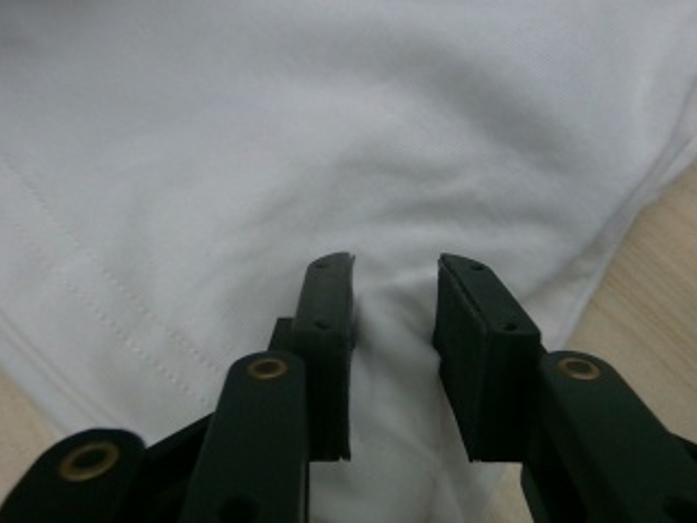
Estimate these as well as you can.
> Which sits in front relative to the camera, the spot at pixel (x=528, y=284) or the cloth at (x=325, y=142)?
spot at pixel (x=528, y=284)
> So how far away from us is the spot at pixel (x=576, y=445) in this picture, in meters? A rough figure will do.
0.06
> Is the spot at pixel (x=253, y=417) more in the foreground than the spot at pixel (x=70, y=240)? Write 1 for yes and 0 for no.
1
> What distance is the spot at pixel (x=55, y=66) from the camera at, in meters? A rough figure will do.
0.15
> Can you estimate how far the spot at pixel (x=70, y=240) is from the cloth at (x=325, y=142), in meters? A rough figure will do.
0.07
